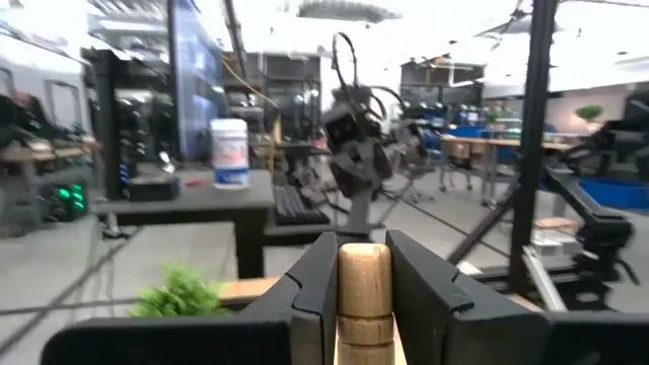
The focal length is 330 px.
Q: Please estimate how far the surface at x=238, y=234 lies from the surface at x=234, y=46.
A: That's roughly 165.6 in.
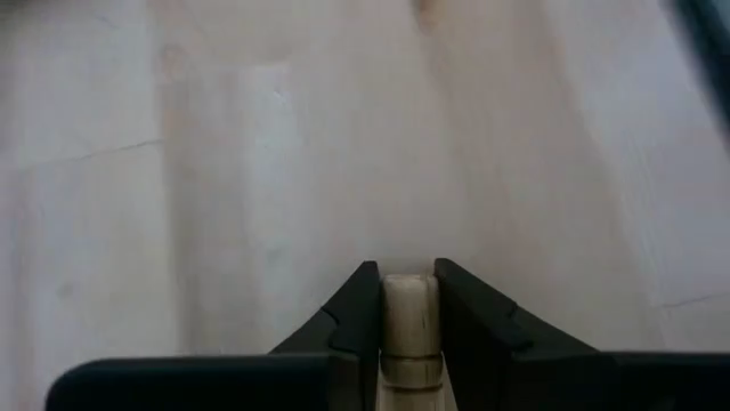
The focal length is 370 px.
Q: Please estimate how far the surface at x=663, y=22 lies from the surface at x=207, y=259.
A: That's roughly 6.4 in.
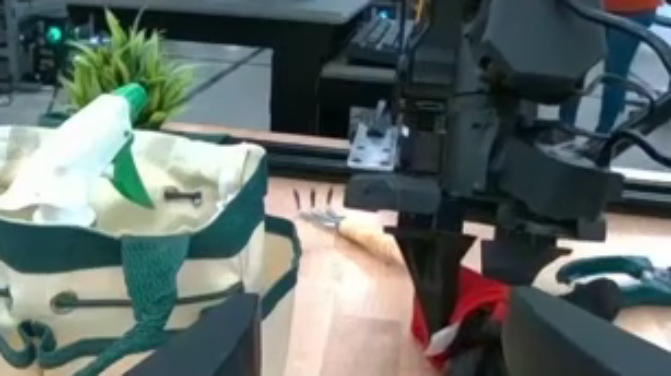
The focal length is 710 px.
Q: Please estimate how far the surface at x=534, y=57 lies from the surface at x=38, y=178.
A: That's roughly 9.3 in.
